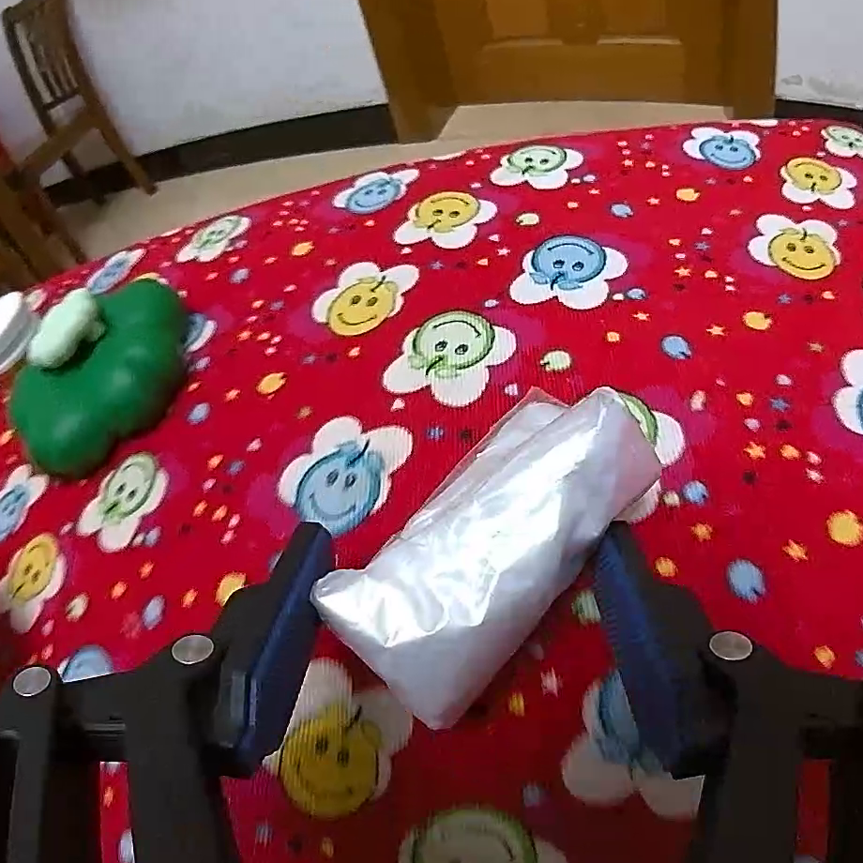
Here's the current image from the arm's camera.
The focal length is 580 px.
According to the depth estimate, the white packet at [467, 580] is 4 in from the camera.
